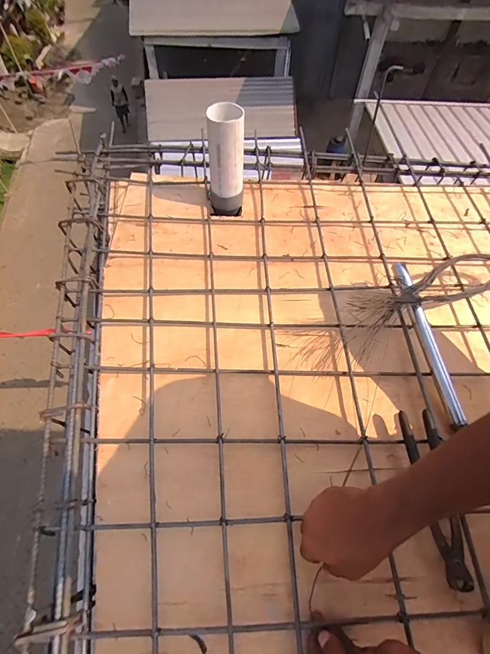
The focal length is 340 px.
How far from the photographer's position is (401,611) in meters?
0.42

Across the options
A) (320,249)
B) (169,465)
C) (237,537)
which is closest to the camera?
(237,537)

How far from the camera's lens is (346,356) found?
0.60 m

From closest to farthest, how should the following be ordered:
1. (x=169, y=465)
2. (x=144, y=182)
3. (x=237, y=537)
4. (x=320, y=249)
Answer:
(x=237, y=537)
(x=169, y=465)
(x=320, y=249)
(x=144, y=182)

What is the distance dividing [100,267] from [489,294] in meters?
0.84

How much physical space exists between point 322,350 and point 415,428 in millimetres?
199

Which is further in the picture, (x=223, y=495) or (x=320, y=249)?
(x=320, y=249)

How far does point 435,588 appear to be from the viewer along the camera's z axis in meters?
0.45

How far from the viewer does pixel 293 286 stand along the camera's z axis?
71.6 cm

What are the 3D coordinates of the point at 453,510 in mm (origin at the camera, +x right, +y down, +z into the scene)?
(210, 185, 341)

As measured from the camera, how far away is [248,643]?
0.41m

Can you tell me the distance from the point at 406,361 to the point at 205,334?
385 mm

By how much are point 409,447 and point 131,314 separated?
54.0cm

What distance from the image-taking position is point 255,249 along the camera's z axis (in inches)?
30.09

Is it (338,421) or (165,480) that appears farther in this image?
(338,421)

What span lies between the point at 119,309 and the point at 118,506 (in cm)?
35.1

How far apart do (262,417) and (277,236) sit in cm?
43.7

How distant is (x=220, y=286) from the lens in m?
0.70

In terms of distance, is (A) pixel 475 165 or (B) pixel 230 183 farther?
(A) pixel 475 165

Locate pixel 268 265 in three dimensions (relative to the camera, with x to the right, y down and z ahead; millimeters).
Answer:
(52, -135, 746)

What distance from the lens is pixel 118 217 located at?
0.81 metres

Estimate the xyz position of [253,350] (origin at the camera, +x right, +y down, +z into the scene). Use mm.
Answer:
(16, 44, 632)

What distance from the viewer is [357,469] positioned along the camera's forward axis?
516 millimetres
